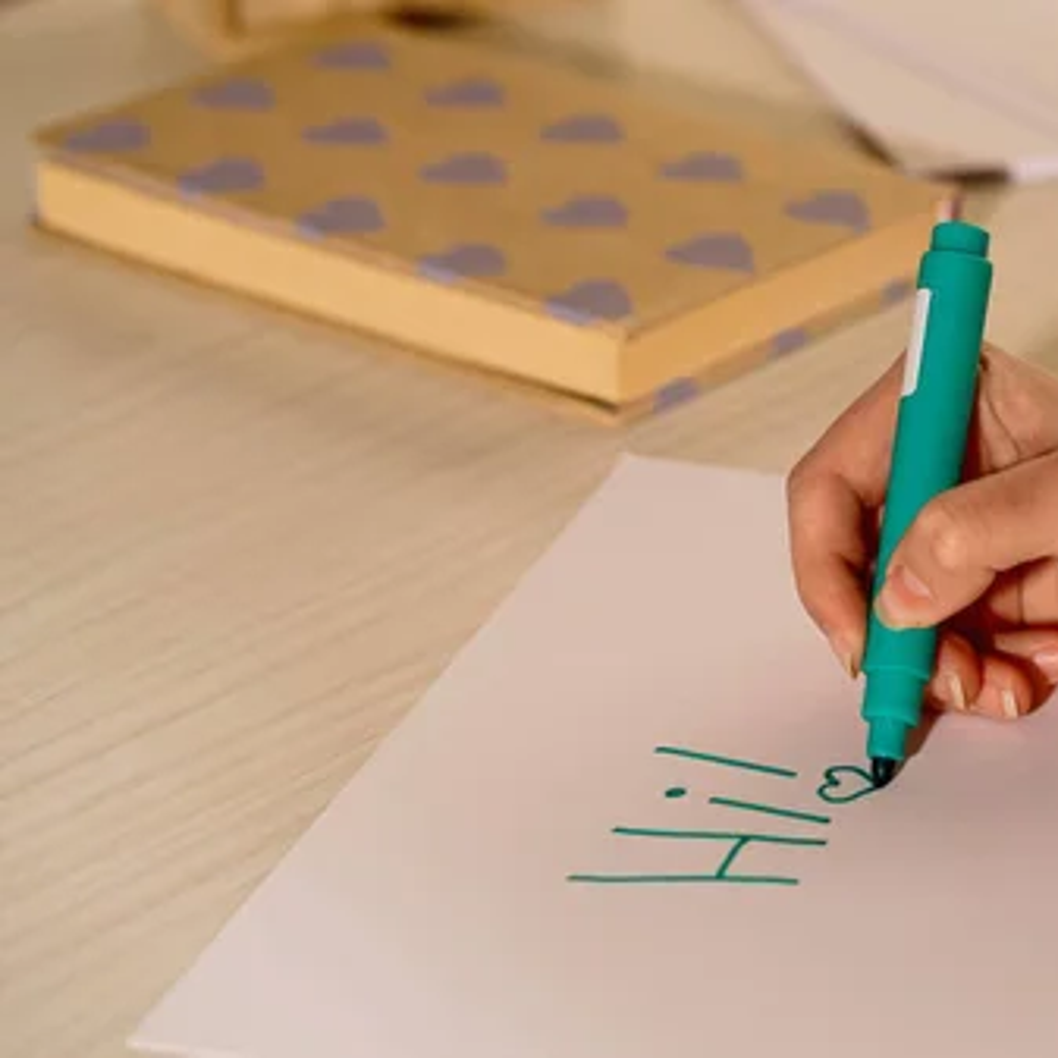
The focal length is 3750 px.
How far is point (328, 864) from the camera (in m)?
0.69
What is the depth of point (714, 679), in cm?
74.7
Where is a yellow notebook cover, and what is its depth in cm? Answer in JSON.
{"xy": [491, 211], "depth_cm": 86.8}
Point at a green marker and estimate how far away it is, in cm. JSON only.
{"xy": [921, 472], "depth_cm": 73.7}
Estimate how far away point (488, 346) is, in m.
0.84
